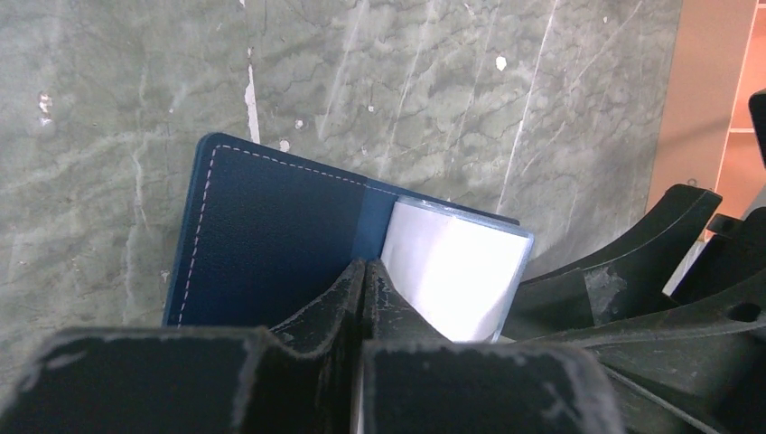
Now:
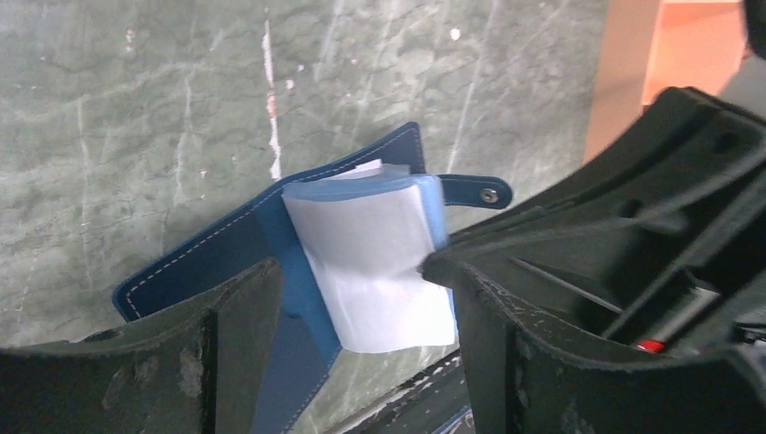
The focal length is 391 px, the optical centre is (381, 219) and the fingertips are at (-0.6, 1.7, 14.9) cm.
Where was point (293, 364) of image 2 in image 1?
out of view
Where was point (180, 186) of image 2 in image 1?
[131, 297]
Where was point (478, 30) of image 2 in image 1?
[529, 56]
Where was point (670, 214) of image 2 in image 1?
out of view
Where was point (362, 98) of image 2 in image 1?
[383, 153]
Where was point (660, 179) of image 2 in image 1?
out of view
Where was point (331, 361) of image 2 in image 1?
out of view
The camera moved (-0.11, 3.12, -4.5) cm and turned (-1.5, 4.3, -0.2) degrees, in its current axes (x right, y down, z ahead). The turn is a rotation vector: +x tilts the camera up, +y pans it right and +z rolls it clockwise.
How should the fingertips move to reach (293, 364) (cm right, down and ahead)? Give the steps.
In image 1: out of view, so can't triangulate
Estimated depth ≈ 19.0 cm
Right of the camera = (x - centre x) × depth / focal length = (293 - 381) × 19.0 / 391 = -4.3 cm
Down from the camera = (y - centre y) × depth / focal length = (364 - 219) × 19.0 / 391 = 7.0 cm
Offset = (right, down, depth) - fingertips = (-4.3, 7.0, 19.0) - (-0.6, 1.7, 14.9) = (-3.7, 5.3, 4.1) cm
Is that point where the fingertips would close? no
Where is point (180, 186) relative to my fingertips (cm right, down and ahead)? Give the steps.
In image 1: (131, 297)
Lens distortion: small
Without the rotation = (131, 297) rotated by (1.5, -4.3, 0.2) degrees = (89, 289)
Disparity in y = 289 - 186 = 103 px
Pixels from centre = 289 - 219 = 70 px
Depth = (focal length × move down - pixels from centre × move ahead) / disparity = (391 × 3.12 - 70 × (-4.5)) / 103 = (1219.92 - (-315)) / 103 = 1534.92 / 103 = 14.9 cm
Right of the camera = (x - centre x) × depth / focal length = (180 - 381) × 14.9 / 391 = -7.7 cm
Down from the camera = (y - centre y) × depth / focal length = (186 - 219) × 14.9 / 391 = -1.3 cm
Offset = (right, down, depth) - fingertips = (-7.7, -1.3, 14.9) - (-0.6, 1.7, 14.9) = (-7.1, -3.0, 0.0) cm
Is that point where the fingertips would close? no
